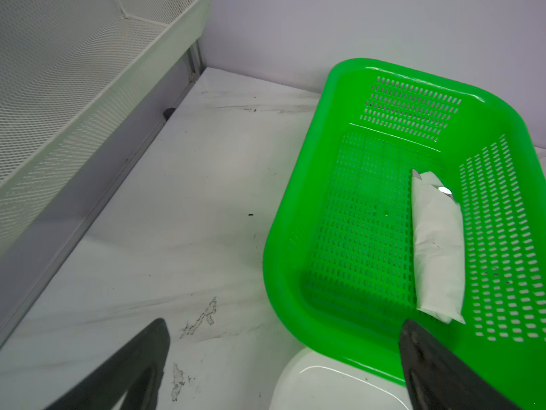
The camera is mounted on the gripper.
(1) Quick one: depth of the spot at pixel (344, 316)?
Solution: 257 millimeters
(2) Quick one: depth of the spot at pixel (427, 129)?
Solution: 369 millimeters
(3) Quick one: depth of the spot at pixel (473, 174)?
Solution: 311 millimeters
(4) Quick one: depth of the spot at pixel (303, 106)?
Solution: 431 millimeters
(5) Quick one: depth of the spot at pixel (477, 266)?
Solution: 251 millimeters
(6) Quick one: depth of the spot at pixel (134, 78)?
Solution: 190 millimeters
